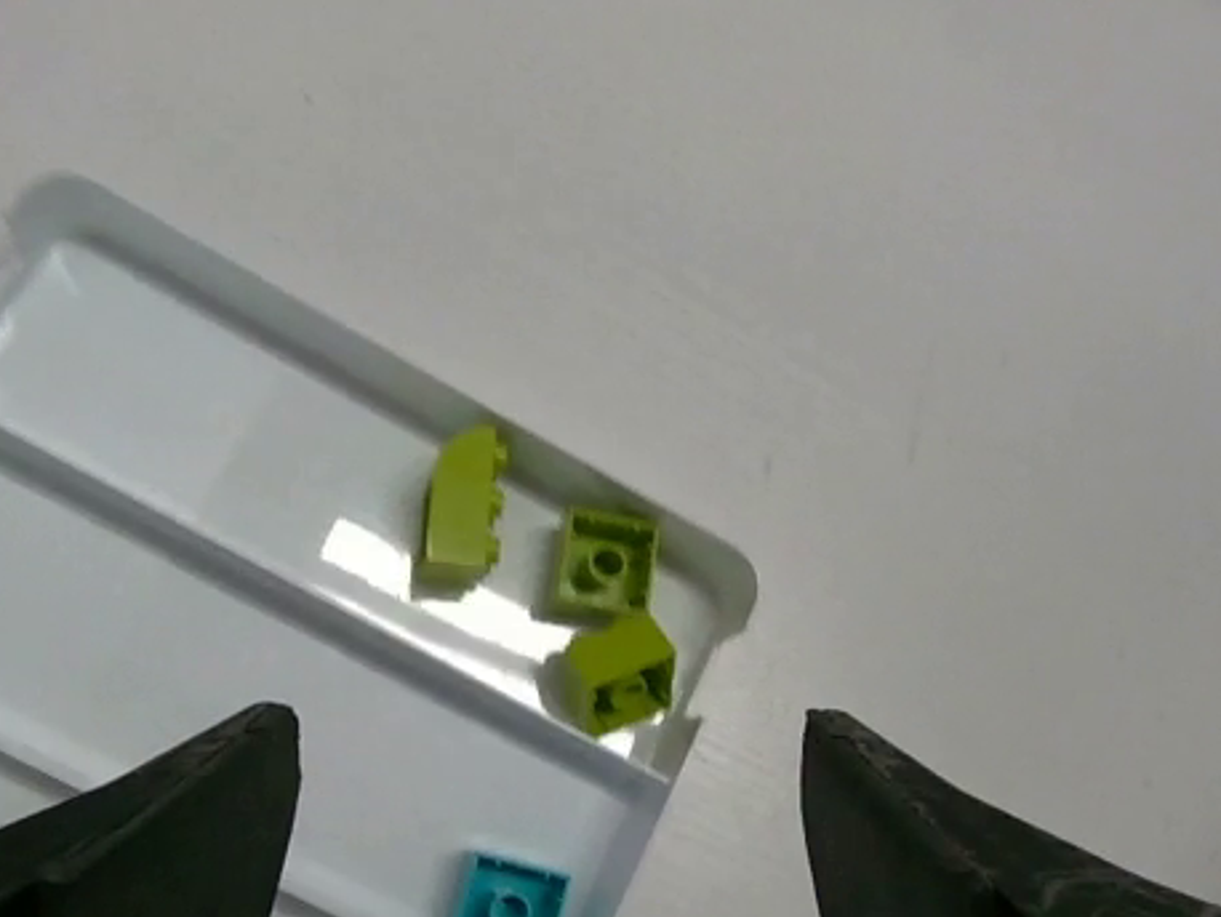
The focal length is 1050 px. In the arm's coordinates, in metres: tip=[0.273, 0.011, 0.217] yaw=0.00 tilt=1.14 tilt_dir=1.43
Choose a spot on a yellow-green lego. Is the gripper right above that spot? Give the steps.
Yellow-green lego: at (462, 499)
Spot straight below the gripper: (387, 805)
Gap right in the image: about 0.015 m
Gap up in the image: about 0.095 m
Image right, in the arm's axes = (cos(yaw), sin(yaw)) = (cos(0.00), sin(0.00)) = (1.000, 0.000)
Image up, in the arm's axes = (-sin(yaw), cos(yaw)) = (0.000, 1.000)
Move = gap right * image right + gap up * image up = 0.015 * (1.000, 0.000) + 0.095 * (0.000, 1.000) = (0.015, 0.095) m
Goal = tip + move = (0.273, 0.011) + (0.015, 0.095) = (0.288, 0.106) m
Length of the move = sqrt(0.015^2 + 0.095^2) = 0.096 m
Lined up (within 0.02 m)? 0.096 >= 0.02, so no
